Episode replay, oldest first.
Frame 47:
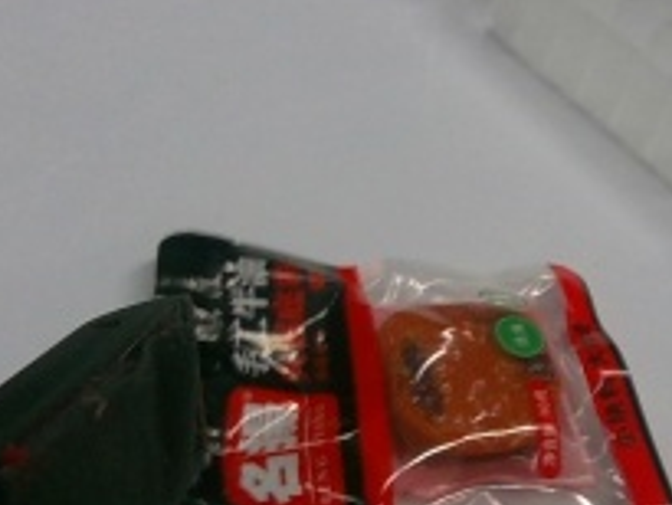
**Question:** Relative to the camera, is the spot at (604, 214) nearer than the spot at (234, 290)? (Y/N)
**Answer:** N

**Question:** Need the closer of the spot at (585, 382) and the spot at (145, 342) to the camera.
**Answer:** the spot at (145, 342)

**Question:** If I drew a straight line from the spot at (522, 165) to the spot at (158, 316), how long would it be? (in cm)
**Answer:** 27.6cm

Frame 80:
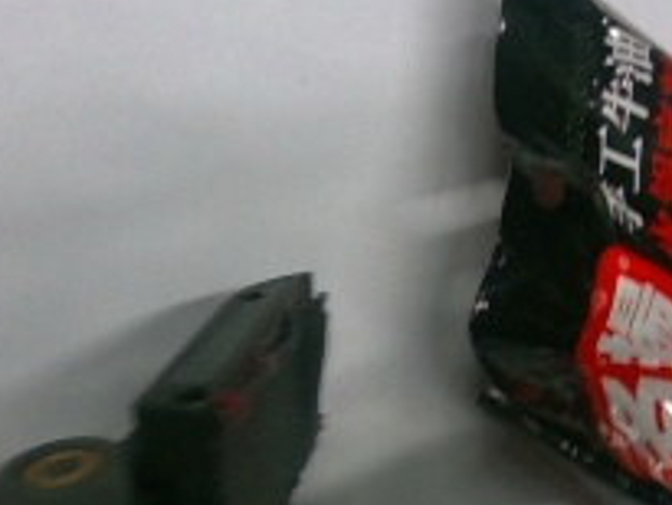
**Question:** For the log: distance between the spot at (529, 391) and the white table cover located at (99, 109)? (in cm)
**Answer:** 7.9cm

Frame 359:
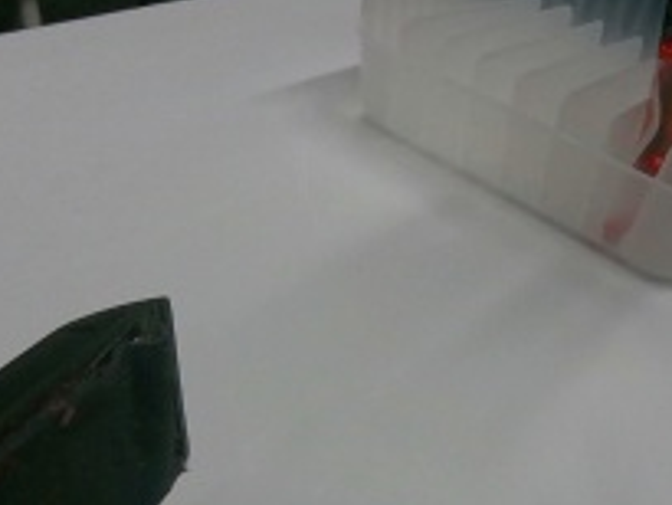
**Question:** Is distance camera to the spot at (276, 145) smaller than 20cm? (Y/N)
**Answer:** N

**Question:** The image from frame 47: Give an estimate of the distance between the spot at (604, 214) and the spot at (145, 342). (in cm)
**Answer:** 27.9cm

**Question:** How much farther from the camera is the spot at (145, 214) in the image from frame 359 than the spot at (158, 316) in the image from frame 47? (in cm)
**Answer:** 24.6cm

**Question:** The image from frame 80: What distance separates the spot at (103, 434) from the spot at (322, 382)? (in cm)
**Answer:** 3.0cm

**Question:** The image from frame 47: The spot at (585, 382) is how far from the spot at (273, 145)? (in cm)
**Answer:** 16.4cm

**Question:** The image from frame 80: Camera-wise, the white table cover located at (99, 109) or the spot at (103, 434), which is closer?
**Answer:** the spot at (103, 434)

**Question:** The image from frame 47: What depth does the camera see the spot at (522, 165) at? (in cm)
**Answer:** 33.4cm

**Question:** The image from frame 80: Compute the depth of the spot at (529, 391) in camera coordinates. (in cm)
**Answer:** 10.7cm

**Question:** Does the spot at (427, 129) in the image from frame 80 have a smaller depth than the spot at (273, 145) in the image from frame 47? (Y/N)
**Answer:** Y

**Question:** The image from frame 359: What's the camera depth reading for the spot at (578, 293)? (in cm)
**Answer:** 30.4cm

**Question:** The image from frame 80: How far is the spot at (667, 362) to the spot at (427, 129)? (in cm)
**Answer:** 6.1cm

